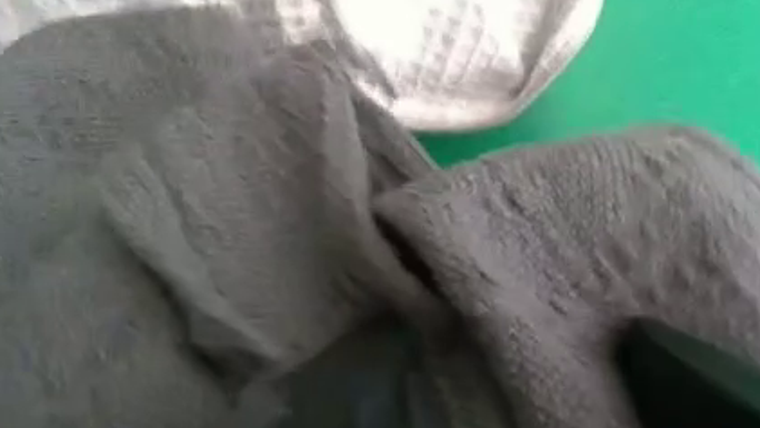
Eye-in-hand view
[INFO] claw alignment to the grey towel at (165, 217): 6 centimetres left and 3 centimetres up
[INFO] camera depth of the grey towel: 9 centimetres
